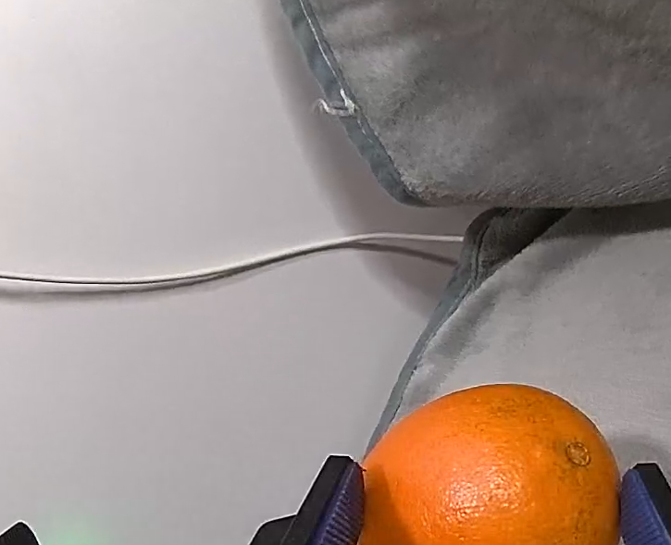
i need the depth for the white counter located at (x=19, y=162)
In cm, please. Around 21.5 cm.
